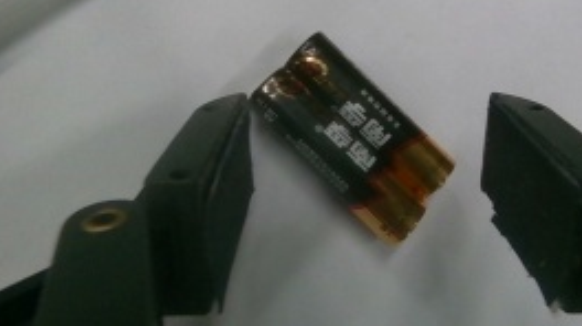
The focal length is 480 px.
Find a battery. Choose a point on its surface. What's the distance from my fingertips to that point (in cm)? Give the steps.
Where the fingertips would meet: pixel (362, 130), depth ≈ 11.4 cm
Battery: pixel (327, 109), depth ≈ 11.6 cm
Forward = object depth - fingertip depth = 11.6 - 11.4 = 0.2 cm
Right of the fingertips ≈ -0.8 cm
Down from the fingertips ≈ -0.5 cm
Straight-line distance = √(forward² + right² + down²) = √(0.2² + (-0.8)² + (-0.5)²) = 1.0 cm
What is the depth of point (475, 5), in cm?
15.9
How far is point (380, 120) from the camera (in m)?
0.118
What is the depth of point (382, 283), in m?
0.120
